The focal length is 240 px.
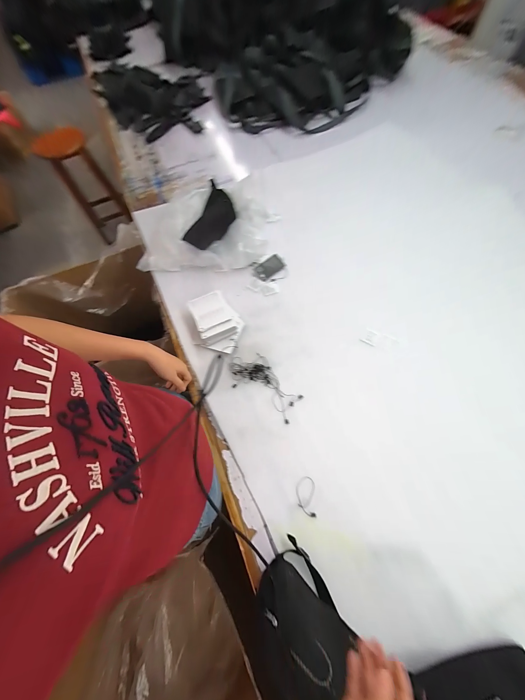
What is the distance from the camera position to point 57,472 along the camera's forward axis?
0.187 metres

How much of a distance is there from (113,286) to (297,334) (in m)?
0.902

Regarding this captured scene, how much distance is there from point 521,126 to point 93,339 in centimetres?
173.3

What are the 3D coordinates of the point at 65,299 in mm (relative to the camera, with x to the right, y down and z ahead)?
(-824, -210, 1010)

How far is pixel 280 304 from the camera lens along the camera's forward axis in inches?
26.38

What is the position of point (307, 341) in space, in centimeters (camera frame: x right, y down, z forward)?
(11.9, -2.3, 64.6)

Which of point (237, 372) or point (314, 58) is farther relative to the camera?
point (314, 58)

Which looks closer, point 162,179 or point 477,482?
point 477,482

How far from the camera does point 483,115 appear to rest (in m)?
1.034

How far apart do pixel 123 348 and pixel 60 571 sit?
0.367 m

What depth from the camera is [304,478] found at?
51.0 centimetres

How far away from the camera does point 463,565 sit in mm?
437

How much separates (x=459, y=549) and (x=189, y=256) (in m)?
0.914

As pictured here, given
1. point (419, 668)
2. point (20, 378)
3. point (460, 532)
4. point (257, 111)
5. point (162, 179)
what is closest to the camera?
point (20, 378)

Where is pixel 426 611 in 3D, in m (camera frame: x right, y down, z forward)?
(0.290, 0.463, 0.428)

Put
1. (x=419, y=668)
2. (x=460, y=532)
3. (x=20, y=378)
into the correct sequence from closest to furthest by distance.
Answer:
1. (x=20, y=378)
2. (x=419, y=668)
3. (x=460, y=532)

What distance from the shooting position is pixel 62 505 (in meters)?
0.179

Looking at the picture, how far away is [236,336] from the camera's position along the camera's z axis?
2.086 ft

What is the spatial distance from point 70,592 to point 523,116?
1832 millimetres

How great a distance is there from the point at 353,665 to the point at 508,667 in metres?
0.291

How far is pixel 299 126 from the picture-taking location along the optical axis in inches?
44.81

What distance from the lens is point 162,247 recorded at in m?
0.748

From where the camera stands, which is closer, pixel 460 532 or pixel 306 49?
pixel 460 532
